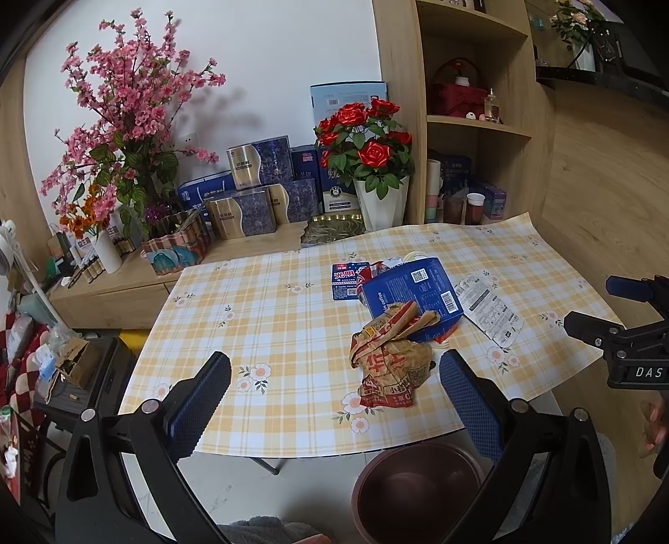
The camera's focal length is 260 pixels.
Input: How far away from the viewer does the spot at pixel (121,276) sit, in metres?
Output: About 0.842 metres
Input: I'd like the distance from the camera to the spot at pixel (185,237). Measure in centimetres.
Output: About 72.6 centimetres
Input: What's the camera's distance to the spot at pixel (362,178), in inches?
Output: About 27.4 inches
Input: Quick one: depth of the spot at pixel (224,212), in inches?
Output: About 33.8 inches
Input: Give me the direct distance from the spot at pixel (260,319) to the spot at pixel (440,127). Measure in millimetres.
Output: About 972 millimetres
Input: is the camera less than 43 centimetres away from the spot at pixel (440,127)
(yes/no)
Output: No
